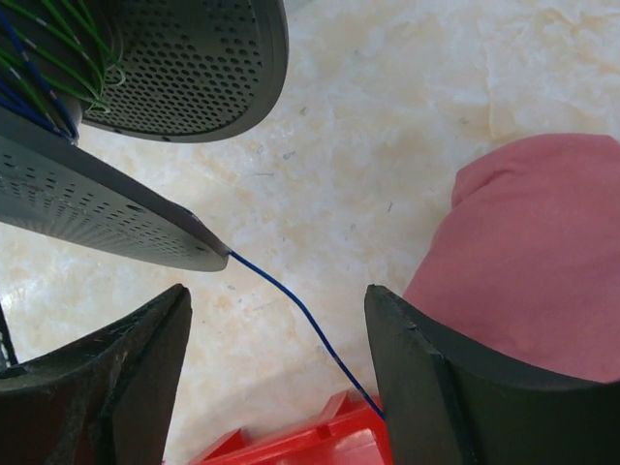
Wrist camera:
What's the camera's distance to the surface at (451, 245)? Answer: About 0.265 m.
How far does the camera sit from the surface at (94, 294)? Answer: Around 0.363 m.
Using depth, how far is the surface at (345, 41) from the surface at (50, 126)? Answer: Estimated: 0.281 m.
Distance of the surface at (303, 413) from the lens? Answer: Approximately 0.312 m.
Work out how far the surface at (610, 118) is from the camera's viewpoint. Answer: The camera is 0.295 m from the surface at (610, 118).
